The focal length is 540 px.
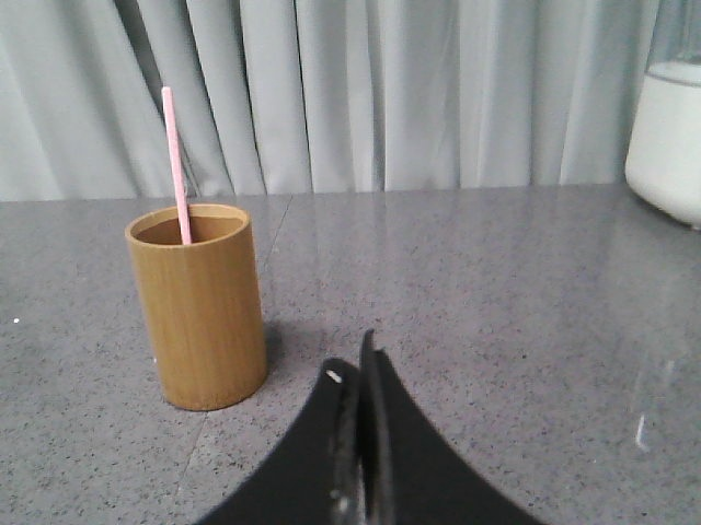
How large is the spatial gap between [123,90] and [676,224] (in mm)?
737

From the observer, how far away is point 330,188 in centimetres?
81.2

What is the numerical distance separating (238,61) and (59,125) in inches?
10.97

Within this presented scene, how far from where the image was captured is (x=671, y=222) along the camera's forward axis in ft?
2.134

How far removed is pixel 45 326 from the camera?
0.501m

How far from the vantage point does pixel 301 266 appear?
0.590m

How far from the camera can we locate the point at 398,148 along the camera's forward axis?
2.559 ft

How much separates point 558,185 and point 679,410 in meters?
0.483

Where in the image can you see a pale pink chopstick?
(173, 164)

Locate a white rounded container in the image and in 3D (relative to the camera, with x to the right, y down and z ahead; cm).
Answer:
(667, 143), at (36.1, -12.0, 61.4)

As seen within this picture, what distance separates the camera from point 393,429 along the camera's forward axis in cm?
8.3

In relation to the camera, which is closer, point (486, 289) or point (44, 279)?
point (486, 289)

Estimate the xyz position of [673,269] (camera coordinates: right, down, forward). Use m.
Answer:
(0.326, 0.020, 0.545)

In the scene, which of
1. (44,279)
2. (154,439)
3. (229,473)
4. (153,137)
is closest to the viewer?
(229,473)

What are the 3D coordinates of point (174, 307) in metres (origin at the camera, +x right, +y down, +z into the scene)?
(-0.111, 0.038, 0.350)

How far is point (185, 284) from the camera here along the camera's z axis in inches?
13.49

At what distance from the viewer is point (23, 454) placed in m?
0.358

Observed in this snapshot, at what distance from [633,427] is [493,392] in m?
0.090

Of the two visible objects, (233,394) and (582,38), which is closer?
(233,394)
